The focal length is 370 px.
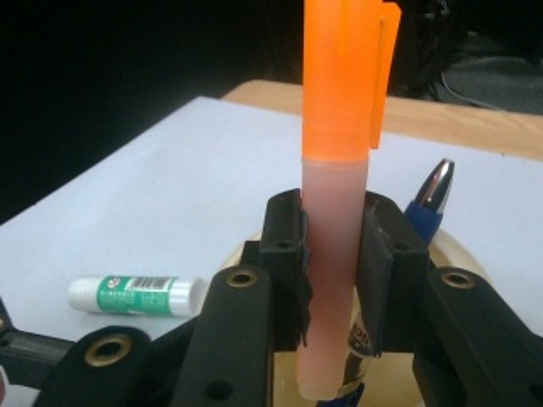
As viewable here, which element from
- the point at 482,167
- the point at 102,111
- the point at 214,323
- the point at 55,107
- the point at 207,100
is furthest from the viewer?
the point at 102,111

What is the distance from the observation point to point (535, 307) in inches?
7.44

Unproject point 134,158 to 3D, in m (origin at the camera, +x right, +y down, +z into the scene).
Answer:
(-0.159, -0.053, 0.439)

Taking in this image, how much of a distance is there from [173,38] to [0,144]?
1.864 feet

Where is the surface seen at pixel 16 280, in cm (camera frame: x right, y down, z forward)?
(-21.8, 6.6, 32.7)

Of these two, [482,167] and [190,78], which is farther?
[190,78]

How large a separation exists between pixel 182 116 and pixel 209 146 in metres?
0.108

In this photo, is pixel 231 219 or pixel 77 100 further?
pixel 77 100

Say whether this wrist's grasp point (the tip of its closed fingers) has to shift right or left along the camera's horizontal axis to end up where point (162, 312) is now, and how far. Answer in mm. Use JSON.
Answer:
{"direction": "left", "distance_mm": 85}

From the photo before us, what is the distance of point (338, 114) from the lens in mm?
78

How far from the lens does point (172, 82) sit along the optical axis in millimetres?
1137

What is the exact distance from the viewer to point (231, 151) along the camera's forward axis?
39.4 cm

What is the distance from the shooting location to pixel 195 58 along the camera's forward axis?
120.4cm

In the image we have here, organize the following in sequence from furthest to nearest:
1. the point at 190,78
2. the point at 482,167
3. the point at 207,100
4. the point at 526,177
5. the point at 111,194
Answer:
the point at 190,78 > the point at 207,100 > the point at 111,194 > the point at 482,167 > the point at 526,177

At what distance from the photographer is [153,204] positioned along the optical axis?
0.358 meters

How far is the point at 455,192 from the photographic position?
0.266m

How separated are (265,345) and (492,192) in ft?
0.853

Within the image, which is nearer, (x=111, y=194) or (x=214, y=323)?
(x=214, y=323)

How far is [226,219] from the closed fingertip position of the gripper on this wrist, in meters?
0.209

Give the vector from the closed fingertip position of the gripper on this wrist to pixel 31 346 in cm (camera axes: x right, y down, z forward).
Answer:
(-10.5, 4.7, 3.1)

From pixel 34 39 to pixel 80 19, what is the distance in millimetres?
124

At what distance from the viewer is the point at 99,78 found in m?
0.935

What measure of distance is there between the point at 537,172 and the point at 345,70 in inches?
10.18

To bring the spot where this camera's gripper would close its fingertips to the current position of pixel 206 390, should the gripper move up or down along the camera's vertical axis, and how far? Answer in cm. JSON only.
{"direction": "down", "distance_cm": 1.7}

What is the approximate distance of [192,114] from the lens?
0.490 metres

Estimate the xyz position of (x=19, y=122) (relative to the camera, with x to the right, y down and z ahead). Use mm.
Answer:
(-529, -170, 800)

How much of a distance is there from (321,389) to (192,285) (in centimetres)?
14.3
